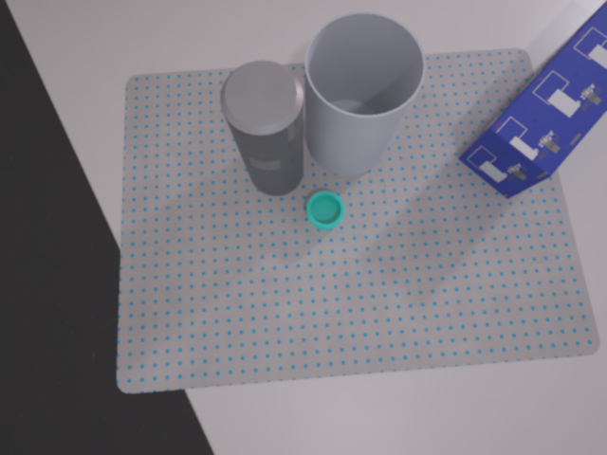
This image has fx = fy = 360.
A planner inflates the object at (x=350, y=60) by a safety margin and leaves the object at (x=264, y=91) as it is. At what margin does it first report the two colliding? ~0.010m
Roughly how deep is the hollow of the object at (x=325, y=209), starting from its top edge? ~0.015m
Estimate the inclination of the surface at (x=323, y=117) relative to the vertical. ~0°
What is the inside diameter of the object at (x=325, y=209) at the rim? ~0.028m
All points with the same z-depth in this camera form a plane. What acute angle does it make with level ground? ~12°
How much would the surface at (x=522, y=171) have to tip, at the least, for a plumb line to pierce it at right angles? ~90°
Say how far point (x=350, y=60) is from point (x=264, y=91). ~0.123m
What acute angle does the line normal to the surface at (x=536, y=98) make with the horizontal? ~90°
